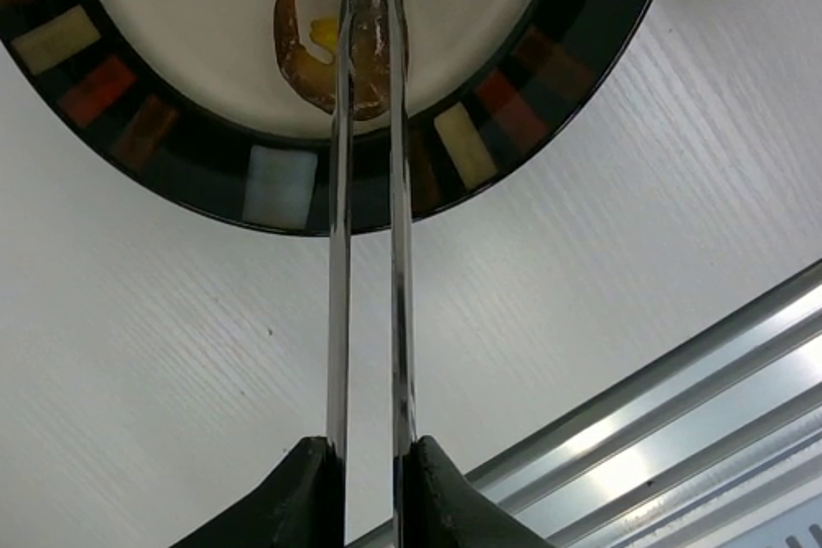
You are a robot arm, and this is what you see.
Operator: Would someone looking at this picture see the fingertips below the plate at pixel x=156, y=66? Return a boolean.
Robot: True
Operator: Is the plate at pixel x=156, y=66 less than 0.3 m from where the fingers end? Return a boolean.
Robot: True
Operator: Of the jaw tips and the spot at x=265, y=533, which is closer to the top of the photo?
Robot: The jaw tips
